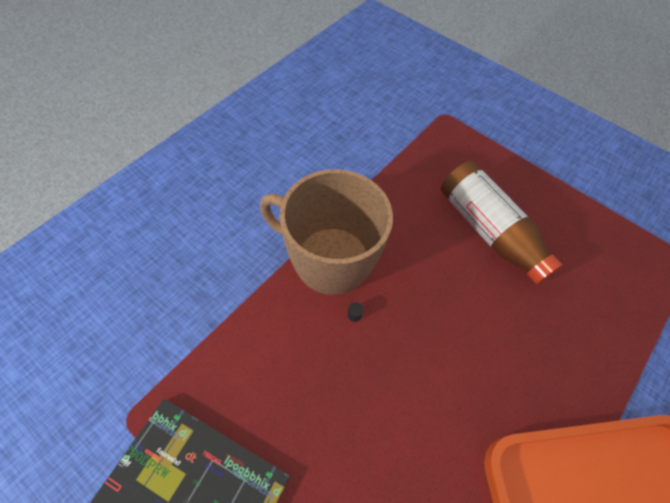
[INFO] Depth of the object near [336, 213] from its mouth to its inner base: 82 millimeters
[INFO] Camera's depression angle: 61°
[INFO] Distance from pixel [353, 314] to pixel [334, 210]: 108 millimeters
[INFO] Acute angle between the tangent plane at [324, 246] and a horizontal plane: 0°
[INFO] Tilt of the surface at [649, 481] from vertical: 90°
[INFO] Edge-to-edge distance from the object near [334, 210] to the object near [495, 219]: 98 millimeters
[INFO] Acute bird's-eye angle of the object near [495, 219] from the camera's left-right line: 58°
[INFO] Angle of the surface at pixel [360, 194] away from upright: 3°
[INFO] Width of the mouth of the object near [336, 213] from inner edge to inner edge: 88 millimeters
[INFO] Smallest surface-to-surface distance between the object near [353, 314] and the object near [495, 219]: 149 millimeters
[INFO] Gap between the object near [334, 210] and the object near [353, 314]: 14 millimeters
